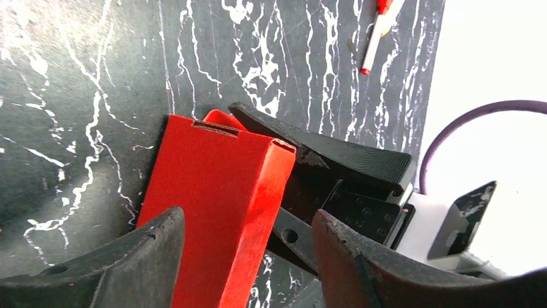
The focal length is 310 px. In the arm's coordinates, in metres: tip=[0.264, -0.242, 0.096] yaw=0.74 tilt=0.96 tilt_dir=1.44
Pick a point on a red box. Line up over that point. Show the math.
Red box: at (222, 169)
Where the gripper would land: (156, 173)
Error right in the picture ≈ 0.004 m
Error up in the picture ≈ 0.015 m
Picture right, in the arm's axes = (cos(yaw), sin(yaw)) = (cos(0.74), sin(0.74)) = (0.738, 0.674)
Picture up, in the arm's axes = (-sin(yaw), cos(yaw)) = (-0.674, 0.738)
Move = error right × picture right + error up × picture up = 0.004 × (0.738, 0.674) + 0.015 × (-0.674, 0.738) = (-0.007, 0.014) m
Target = tip + move = (0.264, -0.242) + (-0.007, 0.014) = (0.257, -0.228) m
Distance to move = √((-0.007)² + 0.014²) = 0.016 m
Lined up before moving (within 0.02 m)? 0.016 < 0.02, so yes
